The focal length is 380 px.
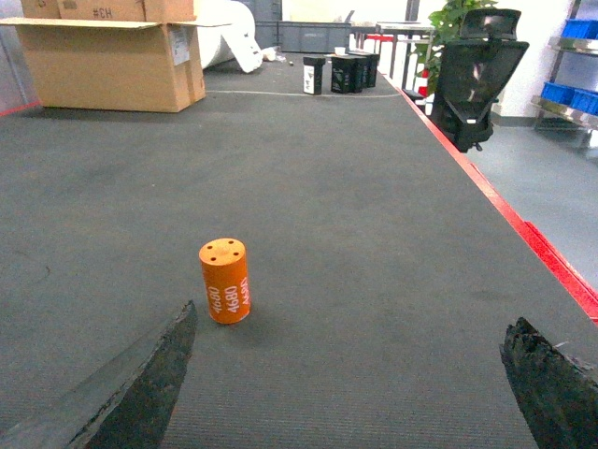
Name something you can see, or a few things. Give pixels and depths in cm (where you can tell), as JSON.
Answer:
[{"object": "black office chair", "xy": [476, 76], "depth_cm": 212.1}, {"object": "potted plant", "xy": [459, 19]}]

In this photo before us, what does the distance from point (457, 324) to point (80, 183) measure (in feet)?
2.24

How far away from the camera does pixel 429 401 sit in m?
0.32

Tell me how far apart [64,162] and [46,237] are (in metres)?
0.33

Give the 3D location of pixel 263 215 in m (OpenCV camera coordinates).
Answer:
(-0.068, -0.028, 0.601)

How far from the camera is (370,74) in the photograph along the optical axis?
1.52 metres

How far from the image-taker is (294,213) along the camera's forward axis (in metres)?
0.61

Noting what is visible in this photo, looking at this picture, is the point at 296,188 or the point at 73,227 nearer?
the point at 73,227

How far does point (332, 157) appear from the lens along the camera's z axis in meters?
0.85

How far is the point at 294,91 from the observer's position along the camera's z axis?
148.3cm

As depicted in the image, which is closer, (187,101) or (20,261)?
(20,261)

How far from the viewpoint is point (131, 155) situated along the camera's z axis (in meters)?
0.83

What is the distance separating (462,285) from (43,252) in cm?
54.7

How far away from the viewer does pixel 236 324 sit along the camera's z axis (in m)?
0.40

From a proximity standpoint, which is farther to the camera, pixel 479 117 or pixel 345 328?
pixel 479 117

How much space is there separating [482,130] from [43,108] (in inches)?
90.88

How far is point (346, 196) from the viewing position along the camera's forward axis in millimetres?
672

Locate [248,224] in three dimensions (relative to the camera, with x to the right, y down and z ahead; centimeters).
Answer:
(-8.8, -1.2, 57.5)
